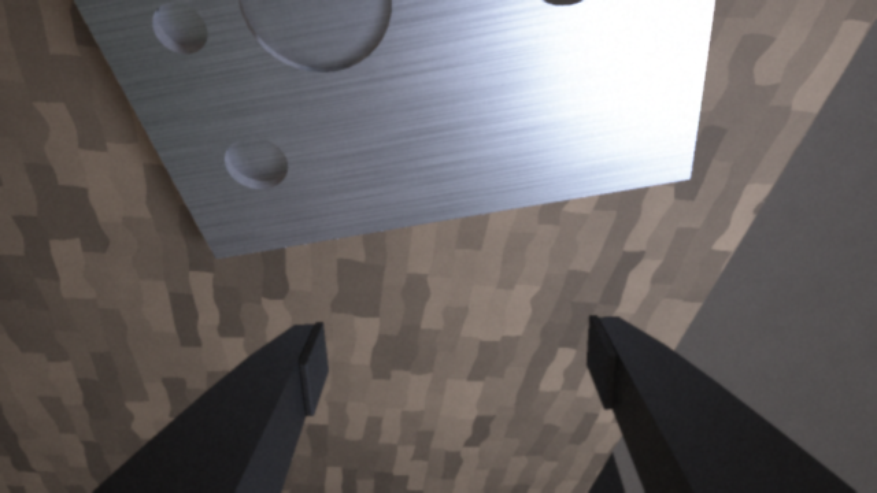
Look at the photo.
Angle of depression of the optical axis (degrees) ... 49
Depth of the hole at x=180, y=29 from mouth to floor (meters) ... 0.006
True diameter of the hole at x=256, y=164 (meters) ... 0.022
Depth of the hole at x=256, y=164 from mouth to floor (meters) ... 0.006
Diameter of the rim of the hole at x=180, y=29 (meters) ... 0.016
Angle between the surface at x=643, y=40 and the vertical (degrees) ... 90
